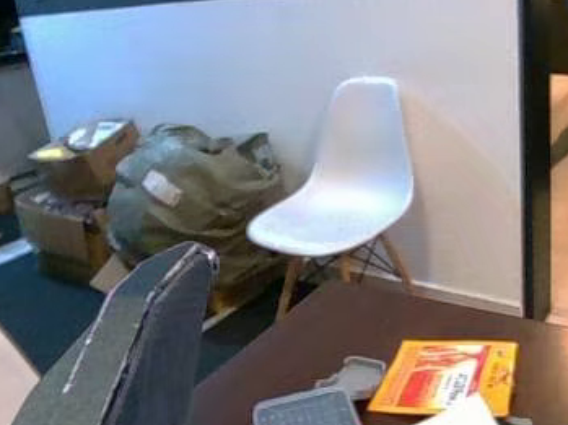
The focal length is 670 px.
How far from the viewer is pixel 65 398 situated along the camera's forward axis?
0.249ft

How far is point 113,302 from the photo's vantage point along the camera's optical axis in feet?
0.30

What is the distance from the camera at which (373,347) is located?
70.6cm

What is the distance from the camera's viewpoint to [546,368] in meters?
0.62

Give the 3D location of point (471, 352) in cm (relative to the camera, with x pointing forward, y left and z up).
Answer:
(65.1, -18.6, -13.9)

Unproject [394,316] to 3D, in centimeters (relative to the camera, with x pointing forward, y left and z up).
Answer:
(75.4, -12.6, -11.8)

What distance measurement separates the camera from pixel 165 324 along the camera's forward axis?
0.282 feet

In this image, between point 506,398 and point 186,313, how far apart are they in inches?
21.89

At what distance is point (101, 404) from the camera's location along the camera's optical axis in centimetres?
7.4

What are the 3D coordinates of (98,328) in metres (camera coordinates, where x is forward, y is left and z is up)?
(0.087, 0.023, -0.014)

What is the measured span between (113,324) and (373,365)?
24.00 inches

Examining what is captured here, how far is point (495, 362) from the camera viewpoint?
0.63 meters

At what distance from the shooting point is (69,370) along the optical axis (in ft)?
0.27

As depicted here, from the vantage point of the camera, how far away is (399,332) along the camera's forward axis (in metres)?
0.72
